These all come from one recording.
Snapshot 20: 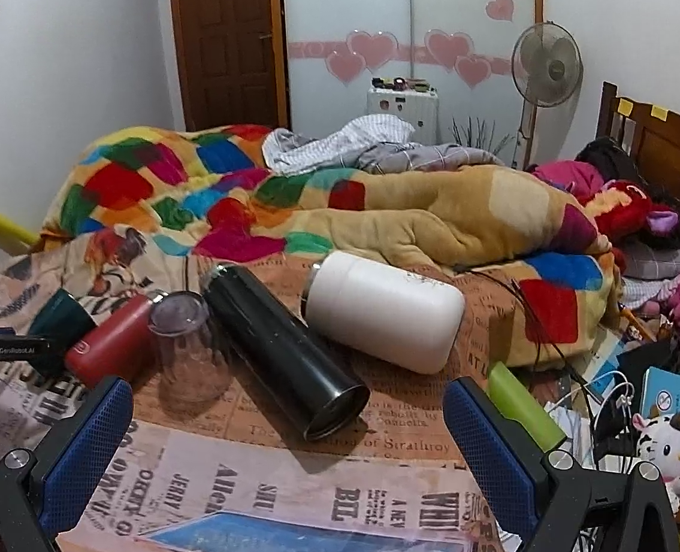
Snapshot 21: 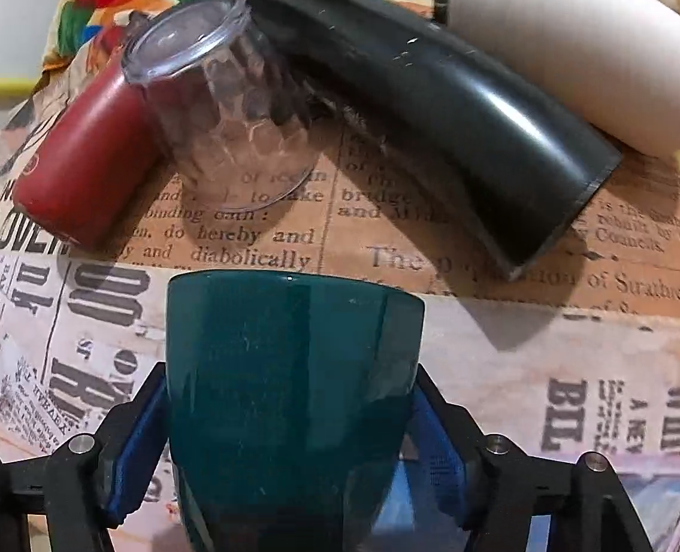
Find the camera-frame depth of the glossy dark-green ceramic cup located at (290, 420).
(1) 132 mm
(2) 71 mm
(2) 71 mm
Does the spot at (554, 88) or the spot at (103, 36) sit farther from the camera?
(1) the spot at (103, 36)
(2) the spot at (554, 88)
(1) the spot at (103, 36)
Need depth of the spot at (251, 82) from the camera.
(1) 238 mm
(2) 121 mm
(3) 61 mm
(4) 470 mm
(2) 121 mm
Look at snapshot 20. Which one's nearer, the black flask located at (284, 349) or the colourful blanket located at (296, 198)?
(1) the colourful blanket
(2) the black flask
(2) the black flask
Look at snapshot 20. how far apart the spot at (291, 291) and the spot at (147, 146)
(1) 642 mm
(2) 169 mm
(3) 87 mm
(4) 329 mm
(1) 642 mm
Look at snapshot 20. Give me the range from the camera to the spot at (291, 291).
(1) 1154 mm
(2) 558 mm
(2) 558 mm
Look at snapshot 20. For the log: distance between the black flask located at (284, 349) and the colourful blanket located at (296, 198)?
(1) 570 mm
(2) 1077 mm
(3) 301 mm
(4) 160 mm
(1) 570 mm
